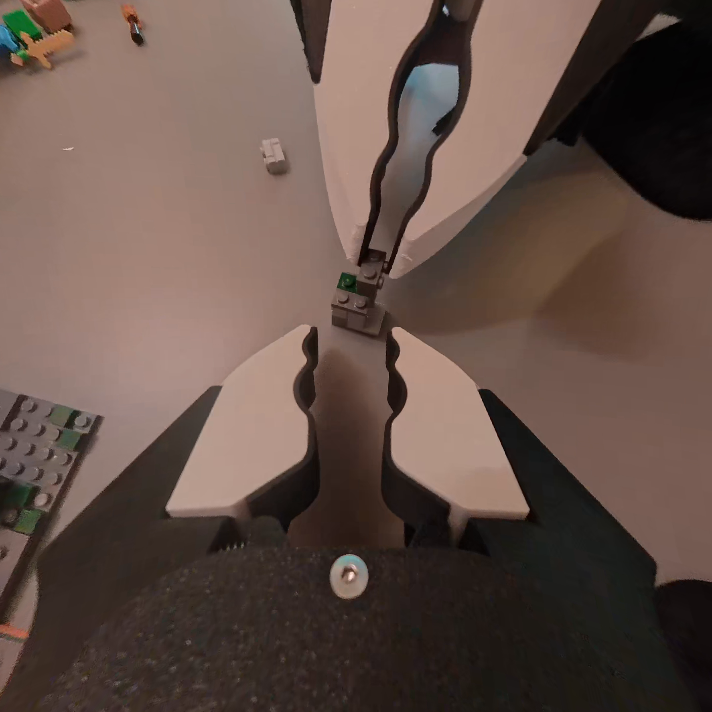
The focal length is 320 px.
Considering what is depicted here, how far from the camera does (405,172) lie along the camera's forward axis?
19.1 cm

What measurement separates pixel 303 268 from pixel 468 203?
9.4 cm

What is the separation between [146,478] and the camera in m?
0.067

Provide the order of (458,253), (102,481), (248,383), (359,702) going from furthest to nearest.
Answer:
(458,253)
(102,481)
(248,383)
(359,702)

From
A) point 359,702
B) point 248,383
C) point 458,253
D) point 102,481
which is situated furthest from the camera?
point 458,253

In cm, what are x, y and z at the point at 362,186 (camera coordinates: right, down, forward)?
(0.2, -5.5, 10.4)

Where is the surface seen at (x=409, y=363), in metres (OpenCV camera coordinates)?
(0.017, 0.002, 0.105)

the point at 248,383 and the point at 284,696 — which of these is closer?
the point at 284,696

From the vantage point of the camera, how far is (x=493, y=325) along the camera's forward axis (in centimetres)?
16.9

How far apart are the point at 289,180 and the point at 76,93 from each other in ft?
0.459

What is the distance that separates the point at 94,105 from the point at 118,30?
0.210 ft

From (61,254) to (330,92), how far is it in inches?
6.32

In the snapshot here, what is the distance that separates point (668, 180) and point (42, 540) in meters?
0.358

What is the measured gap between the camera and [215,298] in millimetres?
163

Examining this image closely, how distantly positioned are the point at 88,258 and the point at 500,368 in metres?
0.217

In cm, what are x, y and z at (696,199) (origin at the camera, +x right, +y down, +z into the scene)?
(19.5, -9.0, 18.6)

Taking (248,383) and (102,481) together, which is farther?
(102,481)

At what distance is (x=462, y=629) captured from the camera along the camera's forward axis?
0.145 ft

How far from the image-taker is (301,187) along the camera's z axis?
184 mm

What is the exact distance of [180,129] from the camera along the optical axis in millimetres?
188

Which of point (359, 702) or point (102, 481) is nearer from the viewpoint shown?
point (359, 702)

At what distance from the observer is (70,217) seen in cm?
16.9

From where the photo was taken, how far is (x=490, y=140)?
92 mm
